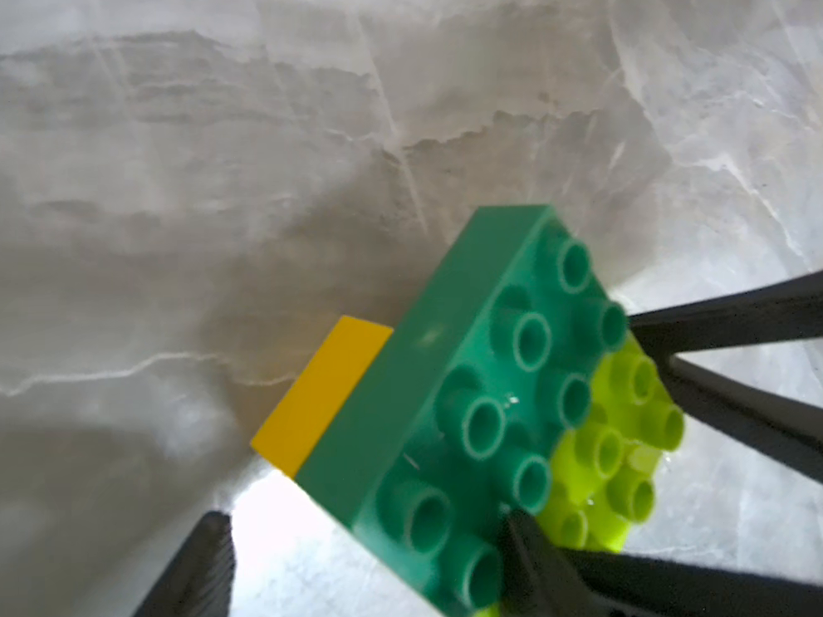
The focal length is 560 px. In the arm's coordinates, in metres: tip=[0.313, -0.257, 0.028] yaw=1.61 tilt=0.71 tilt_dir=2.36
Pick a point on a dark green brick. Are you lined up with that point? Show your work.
Dark green brick: pixel (473, 411)
Spot straight below the gripper: (360, 548)
Error right in the picture ≈ 0.012 m
Error up in the picture ≈ 0.024 m
Picture right, in the arm's axes = (cos(yaw), sin(yaw)) = (cos(1.61), sin(1.61)) = (-0.039, 0.999)
Picture up, in the arm's axes = (-sin(yaw), cos(yaw)) = (-0.999, -0.039)
Move = error right · picture right + error up · picture up = 0.012 · (-0.039, 0.999) + 0.024 · (-0.999, -0.039) = (-0.024, 0.011) m
Goal = tip + move = (0.313, -0.257) + (-0.024, 0.011) = (0.289, -0.246) m
Distance to move = √((-0.024)² + 0.011²) = 0.026 m
Lined up (within 0.02 m)? 0.026 ≥ 0.02, so no
